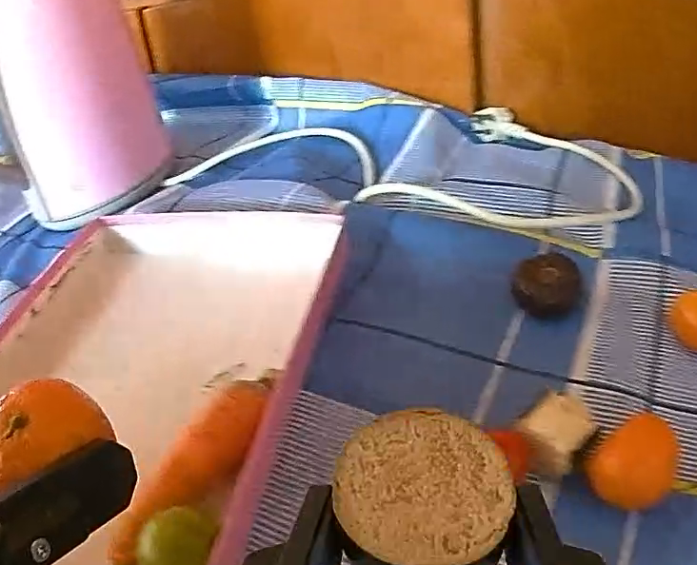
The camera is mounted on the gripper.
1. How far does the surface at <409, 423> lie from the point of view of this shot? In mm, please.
Its depth is about 108 millimetres.
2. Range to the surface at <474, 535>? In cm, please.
Depth: 9.0 centimetres.
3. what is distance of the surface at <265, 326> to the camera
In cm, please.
Maybe 31.4 centimetres.
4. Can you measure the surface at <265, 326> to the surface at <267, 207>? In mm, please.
I'd say 108 millimetres.
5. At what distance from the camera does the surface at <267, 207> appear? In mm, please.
That's 393 millimetres.
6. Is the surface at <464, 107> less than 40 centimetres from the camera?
no
